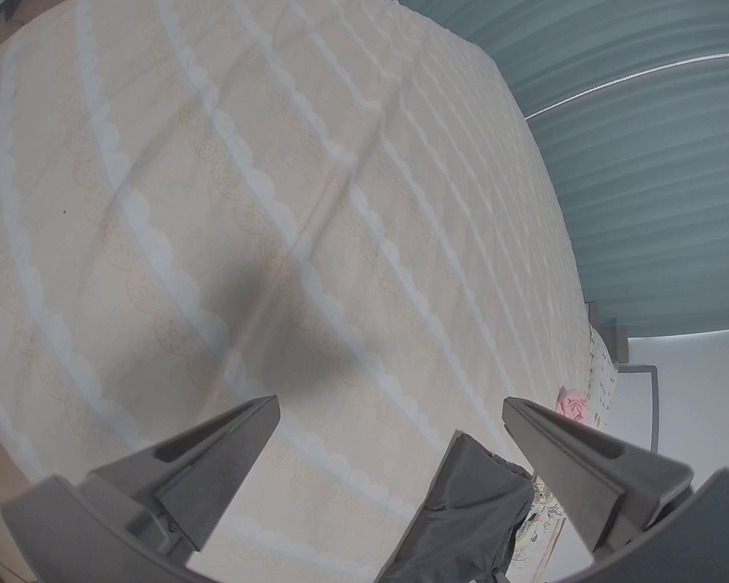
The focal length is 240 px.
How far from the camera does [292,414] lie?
149mm

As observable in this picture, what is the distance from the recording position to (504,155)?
0.446 meters

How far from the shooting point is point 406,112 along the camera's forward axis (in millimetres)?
252

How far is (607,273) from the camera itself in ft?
3.639

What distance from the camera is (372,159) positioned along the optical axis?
0.209 metres

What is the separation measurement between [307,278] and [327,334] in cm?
4.1

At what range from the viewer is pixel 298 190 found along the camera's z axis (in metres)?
0.166

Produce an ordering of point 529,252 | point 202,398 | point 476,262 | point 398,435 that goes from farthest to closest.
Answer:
point 529,252, point 476,262, point 398,435, point 202,398

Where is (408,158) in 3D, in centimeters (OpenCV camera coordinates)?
(4.7, -14.6, 24.1)

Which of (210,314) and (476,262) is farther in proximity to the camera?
(476,262)

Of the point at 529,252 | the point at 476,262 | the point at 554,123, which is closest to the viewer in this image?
the point at 476,262

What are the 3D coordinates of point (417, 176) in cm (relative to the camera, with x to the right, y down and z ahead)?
(5.7, -12.7, 24.5)

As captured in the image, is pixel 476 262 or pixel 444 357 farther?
pixel 476 262

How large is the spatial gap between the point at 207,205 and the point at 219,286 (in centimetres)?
5.0

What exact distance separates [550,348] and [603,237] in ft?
3.890

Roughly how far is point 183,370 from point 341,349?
0.339ft

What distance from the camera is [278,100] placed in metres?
0.161

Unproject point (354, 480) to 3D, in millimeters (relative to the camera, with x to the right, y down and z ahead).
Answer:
(-11, 152, 166)

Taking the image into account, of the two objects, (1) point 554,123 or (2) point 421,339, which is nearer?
(2) point 421,339

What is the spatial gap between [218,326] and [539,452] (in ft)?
0.534

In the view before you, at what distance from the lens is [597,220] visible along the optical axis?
0.994 m

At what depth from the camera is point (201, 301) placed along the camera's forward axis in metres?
0.125

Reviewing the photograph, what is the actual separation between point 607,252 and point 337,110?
1.741 metres
